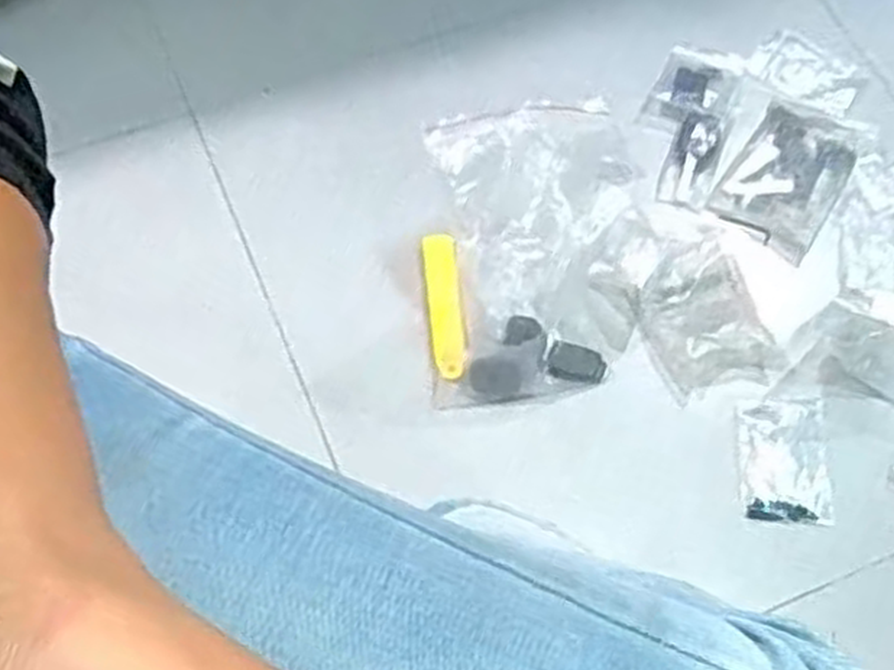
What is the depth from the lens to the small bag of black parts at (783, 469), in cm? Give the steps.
Edge pixels: (788, 397), (788, 525)
Actual size parallel to the image plane ≈ 9.7 cm
Size in the image = 525 - 397 = 128 px
Focal length ≈ 950 px
Distance = focal length · actual size / size in the image = 950 · 9.7 / 128 = 72.0 cm
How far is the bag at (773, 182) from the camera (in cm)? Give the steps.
Edge pixels: (826, 116), (755, 237)
Actual size parallel to the image plane ≈ 12.0 cm
Size in the image = √((826 - 755)² + (237 - 116)²) = 140 px
Distance = focal length · actual size / size in the image = 950 · 12.0 / 140 = 81.4 cm
